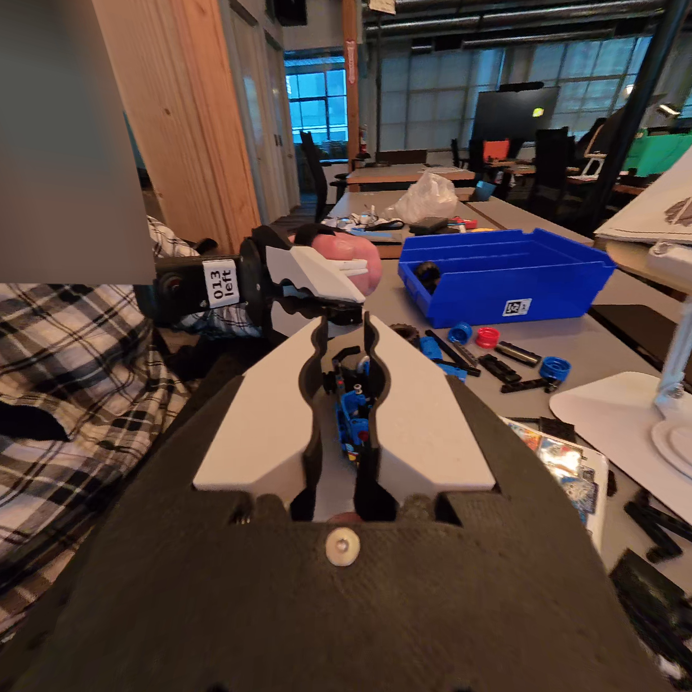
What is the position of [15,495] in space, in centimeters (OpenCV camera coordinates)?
(-22.6, 10.2, 19.8)

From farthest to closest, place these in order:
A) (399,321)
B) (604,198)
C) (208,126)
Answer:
(604,198)
(208,126)
(399,321)

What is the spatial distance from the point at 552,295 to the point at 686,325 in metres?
0.20

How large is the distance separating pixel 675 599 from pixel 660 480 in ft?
0.34

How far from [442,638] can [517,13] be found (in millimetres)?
7551

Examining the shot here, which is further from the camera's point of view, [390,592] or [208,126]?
[208,126]

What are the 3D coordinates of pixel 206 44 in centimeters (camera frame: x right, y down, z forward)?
(-27.1, -58.6, 56.5)

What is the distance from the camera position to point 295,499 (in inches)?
10.35

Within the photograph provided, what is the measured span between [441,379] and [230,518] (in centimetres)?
6.8

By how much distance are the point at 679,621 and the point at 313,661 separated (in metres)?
0.29

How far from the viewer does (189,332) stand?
0.44 metres

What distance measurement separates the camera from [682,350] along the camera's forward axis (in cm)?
28.9

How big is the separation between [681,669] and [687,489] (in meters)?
0.15

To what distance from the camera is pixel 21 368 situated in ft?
0.76

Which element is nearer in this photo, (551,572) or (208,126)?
(551,572)

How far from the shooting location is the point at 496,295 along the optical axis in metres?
0.45

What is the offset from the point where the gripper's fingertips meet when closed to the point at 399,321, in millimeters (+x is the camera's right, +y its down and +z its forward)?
(95, -29, 366)

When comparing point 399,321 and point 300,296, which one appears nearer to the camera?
point 300,296

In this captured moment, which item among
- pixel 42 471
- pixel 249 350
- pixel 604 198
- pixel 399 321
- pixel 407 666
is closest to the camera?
pixel 407 666

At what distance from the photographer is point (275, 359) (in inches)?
3.97

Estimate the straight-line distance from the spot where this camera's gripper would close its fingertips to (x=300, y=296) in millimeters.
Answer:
94

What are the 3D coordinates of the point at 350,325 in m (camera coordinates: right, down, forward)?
(0.003, -0.011, 0.157)

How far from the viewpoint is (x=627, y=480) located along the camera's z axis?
26.5cm

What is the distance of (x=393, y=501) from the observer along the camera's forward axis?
9.83 inches

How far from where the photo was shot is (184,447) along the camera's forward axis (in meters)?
0.07

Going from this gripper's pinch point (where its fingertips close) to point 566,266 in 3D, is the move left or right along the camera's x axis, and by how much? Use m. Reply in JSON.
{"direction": "right", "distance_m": 0.326}

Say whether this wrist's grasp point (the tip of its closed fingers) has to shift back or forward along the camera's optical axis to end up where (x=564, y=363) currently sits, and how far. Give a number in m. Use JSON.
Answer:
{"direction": "forward", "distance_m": 0.226}
